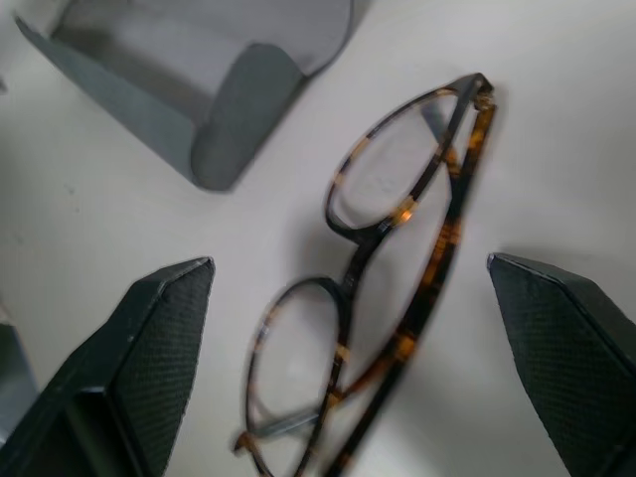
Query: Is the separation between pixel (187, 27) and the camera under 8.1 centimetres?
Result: No
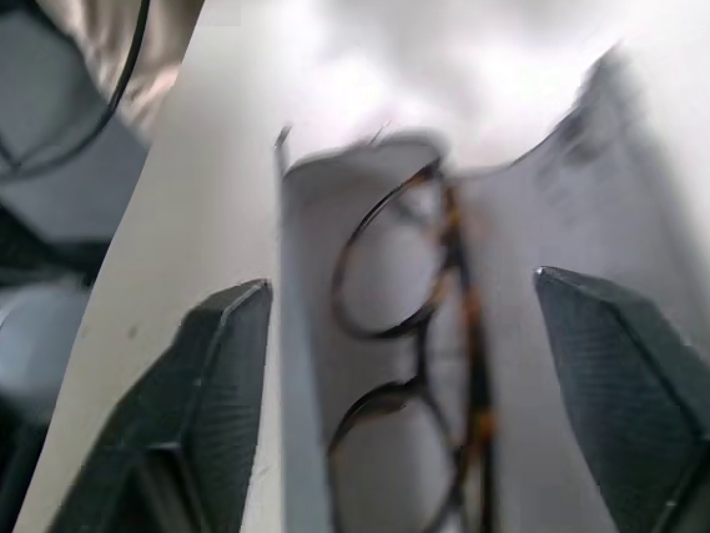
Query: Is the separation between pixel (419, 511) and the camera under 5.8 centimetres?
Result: No
